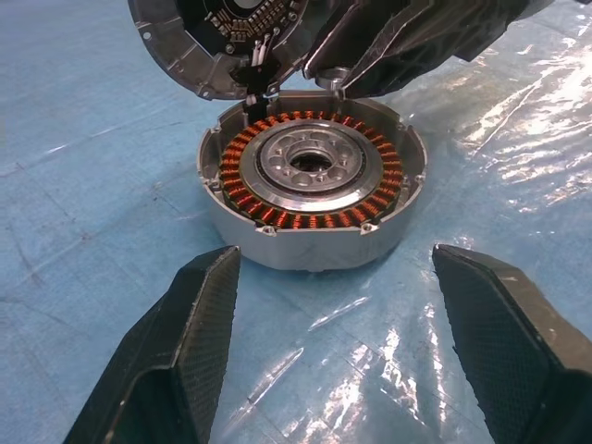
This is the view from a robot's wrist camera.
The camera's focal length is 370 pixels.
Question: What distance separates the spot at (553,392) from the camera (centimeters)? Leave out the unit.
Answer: 5.8

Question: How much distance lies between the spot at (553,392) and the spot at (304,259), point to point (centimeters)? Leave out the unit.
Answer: 8.6

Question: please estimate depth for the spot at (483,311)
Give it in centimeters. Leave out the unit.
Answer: 7.6

